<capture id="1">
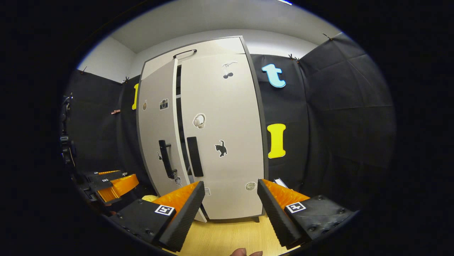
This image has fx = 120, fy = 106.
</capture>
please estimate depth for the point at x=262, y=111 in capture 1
37.2 cm.
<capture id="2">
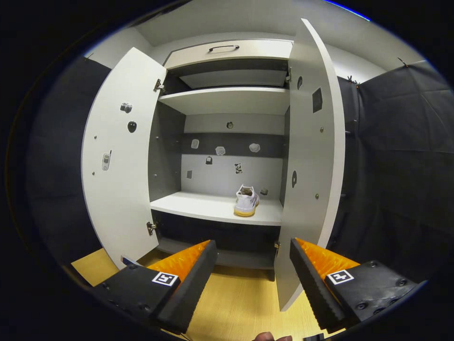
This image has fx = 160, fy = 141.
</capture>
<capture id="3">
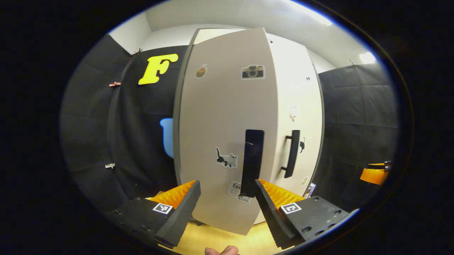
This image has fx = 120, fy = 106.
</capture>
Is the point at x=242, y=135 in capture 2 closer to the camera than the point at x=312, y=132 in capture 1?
Yes.
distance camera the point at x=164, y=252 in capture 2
60.8 cm.
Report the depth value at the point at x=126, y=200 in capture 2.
38.0 cm.
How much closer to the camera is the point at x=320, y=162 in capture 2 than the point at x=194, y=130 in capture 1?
20.0 cm.
